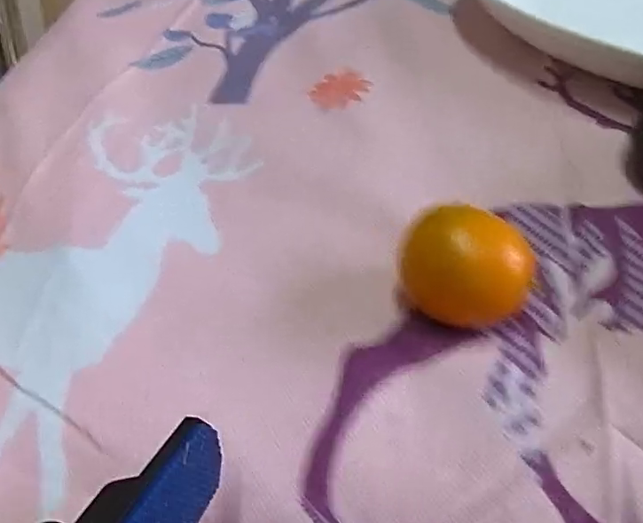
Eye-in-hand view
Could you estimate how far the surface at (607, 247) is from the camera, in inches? 7
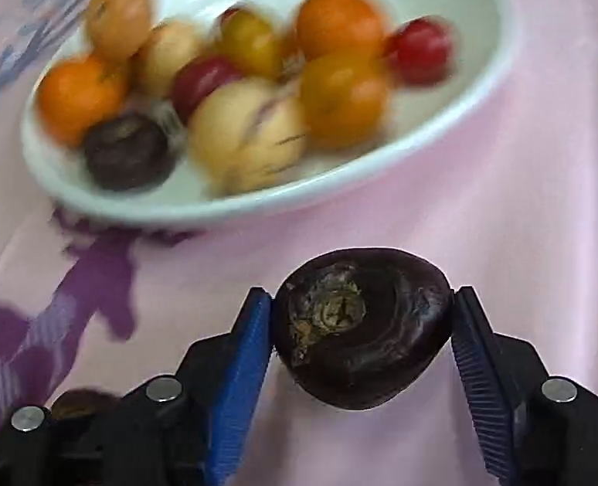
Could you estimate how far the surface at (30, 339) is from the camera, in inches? 7
